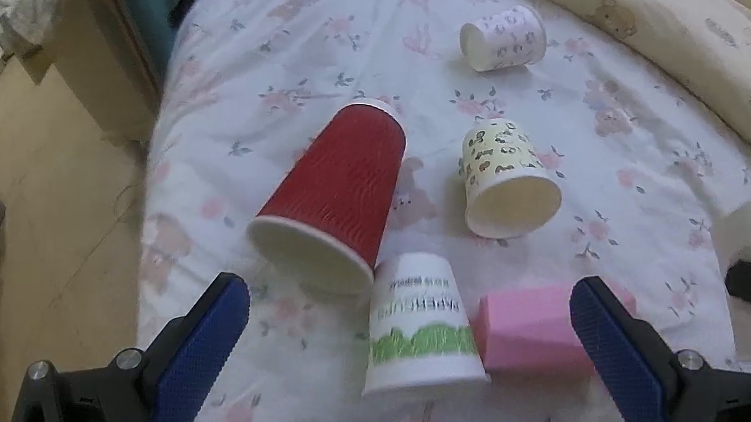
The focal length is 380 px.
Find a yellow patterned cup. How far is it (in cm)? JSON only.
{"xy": [505, 181], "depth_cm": 23.9}
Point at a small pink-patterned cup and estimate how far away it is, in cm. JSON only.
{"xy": [502, 39], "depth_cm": 35.3}
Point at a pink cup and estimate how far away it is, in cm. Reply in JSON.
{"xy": [530, 329], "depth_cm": 20.0}
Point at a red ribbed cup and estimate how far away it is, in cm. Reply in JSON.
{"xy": [339, 199], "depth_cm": 22.1}
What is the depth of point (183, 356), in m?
0.07
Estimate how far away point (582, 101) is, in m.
0.38
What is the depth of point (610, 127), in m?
0.36
